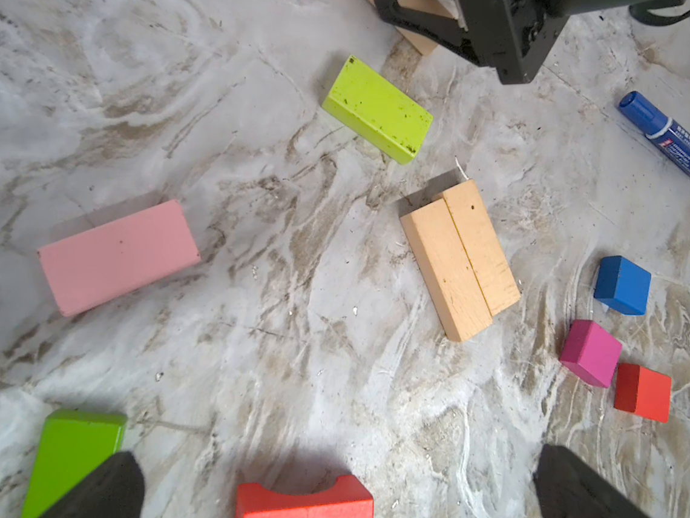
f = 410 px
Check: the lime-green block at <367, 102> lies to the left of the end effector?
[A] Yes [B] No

B

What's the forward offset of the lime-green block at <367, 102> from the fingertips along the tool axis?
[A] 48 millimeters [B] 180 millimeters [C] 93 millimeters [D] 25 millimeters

B

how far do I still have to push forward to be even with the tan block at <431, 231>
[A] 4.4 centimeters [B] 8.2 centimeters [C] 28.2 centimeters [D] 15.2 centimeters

D

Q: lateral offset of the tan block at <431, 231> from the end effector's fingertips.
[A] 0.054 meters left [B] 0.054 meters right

B

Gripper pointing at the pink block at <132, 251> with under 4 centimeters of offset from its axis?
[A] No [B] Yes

A

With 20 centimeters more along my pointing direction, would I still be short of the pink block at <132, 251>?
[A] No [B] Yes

A

